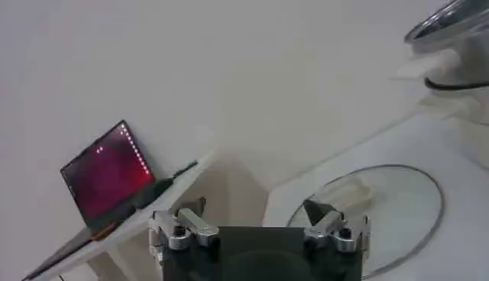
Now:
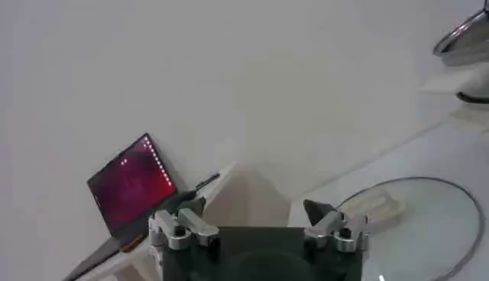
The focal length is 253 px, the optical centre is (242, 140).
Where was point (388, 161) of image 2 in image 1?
[363, 150]
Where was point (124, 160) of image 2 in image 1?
[100, 148]
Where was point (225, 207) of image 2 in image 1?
[203, 195]
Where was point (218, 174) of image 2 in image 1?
[196, 162]
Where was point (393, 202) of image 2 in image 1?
[365, 189]
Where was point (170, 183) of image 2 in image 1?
[147, 172]
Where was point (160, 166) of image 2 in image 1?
[137, 154]
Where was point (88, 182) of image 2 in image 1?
[61, 170]
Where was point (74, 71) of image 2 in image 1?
[43, 52]
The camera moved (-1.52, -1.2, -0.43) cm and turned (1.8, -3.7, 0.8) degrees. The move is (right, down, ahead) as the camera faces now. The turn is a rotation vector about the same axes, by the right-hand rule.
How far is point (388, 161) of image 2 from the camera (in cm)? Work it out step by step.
Match in image 1: (363, 150)
Lens distortion: small
With the camera's turn undone = (363, 150) rotated by (-1.8, 3.7, -0.8) degrees = (384, 157)
Disparity in x = 384 - 388 = -4 px, too small to triangulate
Depth ≈ 63.3 cm
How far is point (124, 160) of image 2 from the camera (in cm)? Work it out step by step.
Match in image 1: (100, 148)
Lens distortion: small
With the camera's turn undone = (100, 148) rotated by (-1.8, 3.7, -0.8) degrees = (121, 157)
Disparity in x = 121 - 124 = -3 px, too small to triangulate
Depth ≈ 94.5 cm
